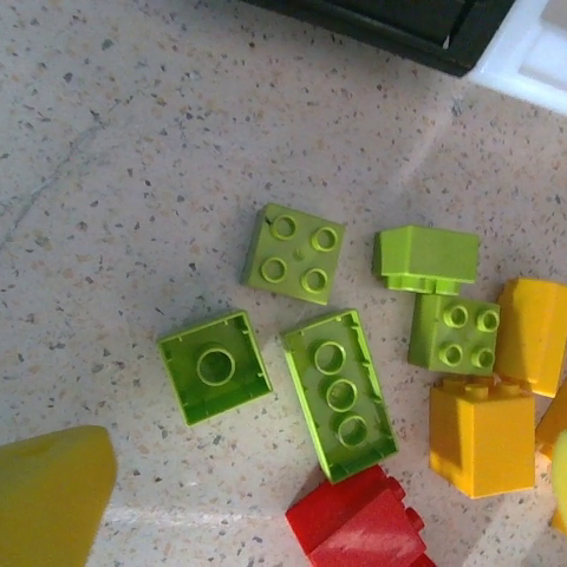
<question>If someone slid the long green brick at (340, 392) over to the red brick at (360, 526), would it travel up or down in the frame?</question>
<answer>down</answer>
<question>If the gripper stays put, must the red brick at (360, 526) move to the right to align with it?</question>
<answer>Nope.</answer>
